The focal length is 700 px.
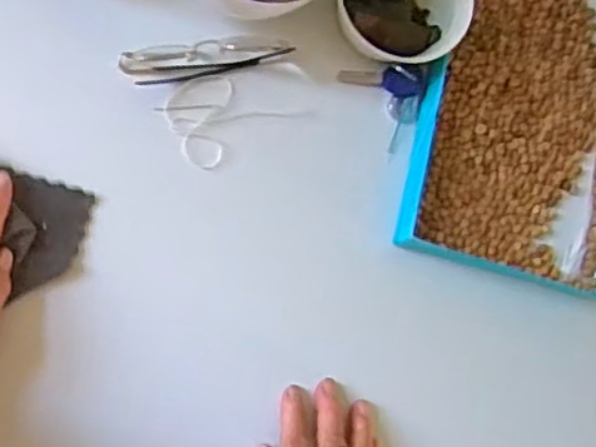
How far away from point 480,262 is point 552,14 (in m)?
0.21

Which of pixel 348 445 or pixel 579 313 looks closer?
pixel 348 445

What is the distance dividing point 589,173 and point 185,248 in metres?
0.34

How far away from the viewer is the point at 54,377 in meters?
0.47

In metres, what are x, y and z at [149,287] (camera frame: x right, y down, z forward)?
(-0.112, 0.048, 0.512)

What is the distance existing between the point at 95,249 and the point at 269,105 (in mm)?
176

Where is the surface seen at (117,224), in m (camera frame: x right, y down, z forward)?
(-0.135, 0.001, 0.504)

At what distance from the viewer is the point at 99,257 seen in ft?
1.64

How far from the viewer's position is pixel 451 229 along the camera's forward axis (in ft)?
1.92

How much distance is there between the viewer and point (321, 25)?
0.56 meters

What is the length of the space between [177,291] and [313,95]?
0.19 m

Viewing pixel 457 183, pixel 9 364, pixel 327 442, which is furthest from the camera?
pixel 457 183

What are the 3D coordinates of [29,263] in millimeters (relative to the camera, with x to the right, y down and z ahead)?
(-191, 28, 472)

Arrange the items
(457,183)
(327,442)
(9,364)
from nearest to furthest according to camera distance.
(9,364) → (327,442) → (457,183)

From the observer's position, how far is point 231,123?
21.44 inches

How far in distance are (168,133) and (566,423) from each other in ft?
1.29

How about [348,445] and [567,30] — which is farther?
[567,30]

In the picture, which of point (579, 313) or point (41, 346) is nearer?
point (41, 346)

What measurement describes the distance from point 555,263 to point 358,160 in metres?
0.18

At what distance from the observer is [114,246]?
0.50 m

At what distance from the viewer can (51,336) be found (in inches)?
18.75

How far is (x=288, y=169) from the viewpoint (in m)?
0.57

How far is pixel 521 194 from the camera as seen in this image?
60.7 cm
